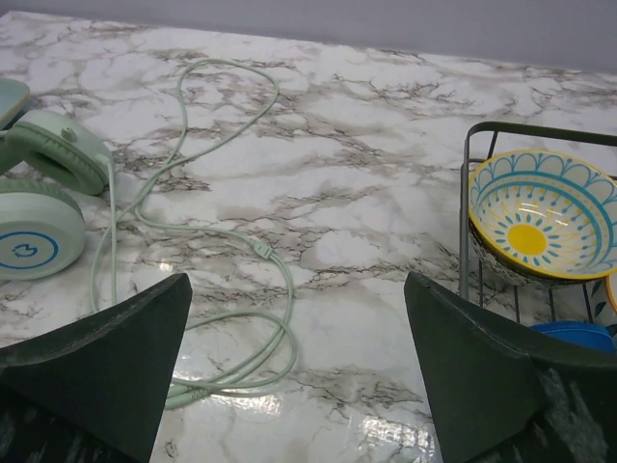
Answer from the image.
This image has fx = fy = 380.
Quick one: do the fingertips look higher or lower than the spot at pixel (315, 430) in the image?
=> The fingertips are higher in the image.
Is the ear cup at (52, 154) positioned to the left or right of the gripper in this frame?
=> For the ear cup at (52, 154), it's left.
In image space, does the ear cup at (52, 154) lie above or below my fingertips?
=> The ear cup at (52, 154) appears above the fingertips in the image.
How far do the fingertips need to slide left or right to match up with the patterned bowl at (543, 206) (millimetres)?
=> 213mm right or so.
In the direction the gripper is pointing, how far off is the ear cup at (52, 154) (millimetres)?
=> Approx. 220mm.
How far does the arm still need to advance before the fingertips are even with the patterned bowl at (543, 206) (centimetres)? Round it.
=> Around 15cm forward.
